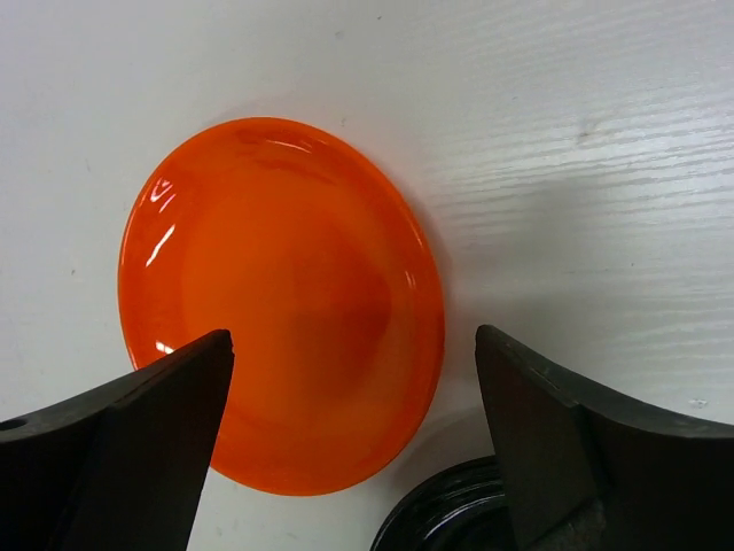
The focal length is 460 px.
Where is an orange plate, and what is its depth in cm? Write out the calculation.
Position in the image: (266, 234)
Endpoints: (169, 156), (400, 449)
Apparent size = √((400 − 169)² + (449 − 156)²) = 373 px
Physical size ≈ 14.9 cm
Distance = focal length × physical size / apparent size = 460 × 14.9 / 373 = 18.4 cm
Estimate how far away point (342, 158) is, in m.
0.162
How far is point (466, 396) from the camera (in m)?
0.169
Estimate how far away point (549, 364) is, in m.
0.105
